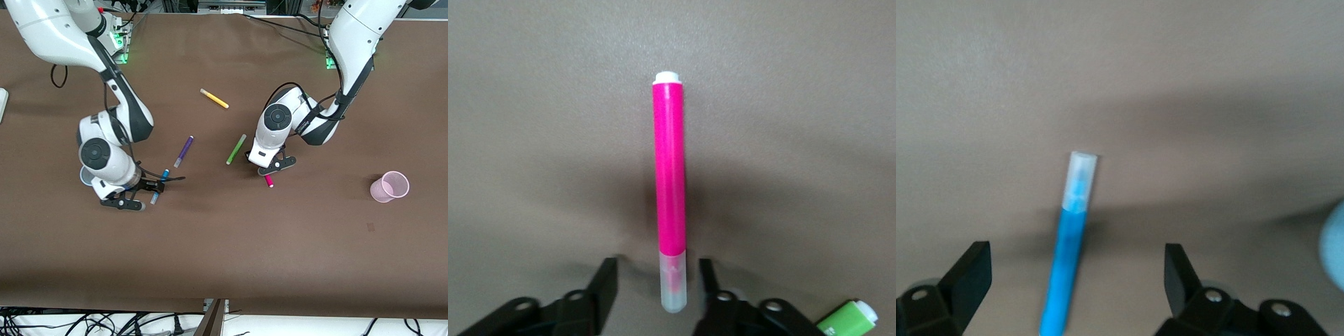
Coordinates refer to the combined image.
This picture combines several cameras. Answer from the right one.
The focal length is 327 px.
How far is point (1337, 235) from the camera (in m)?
0.202
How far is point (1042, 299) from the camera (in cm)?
22.5
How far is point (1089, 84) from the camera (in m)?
0.199
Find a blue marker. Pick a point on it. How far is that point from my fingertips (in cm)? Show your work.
Where the fingertips would meet: at (1081, 253), depth ≈ 16.4 cm
Blue marker: at (1068, 244), depth ≈ 21.1 cm
Forward = object depth - fingertip depth = 21.1 - 16.4 = 4.7 cm
Right of the fingertips ≈ -1.2 cm
Down from the fingertips ≈ 1.1 cm
Total distance = √(forward² + right² + down²) = √(4.7² + (-1.2)² + 1.1²) = 5.0 cm
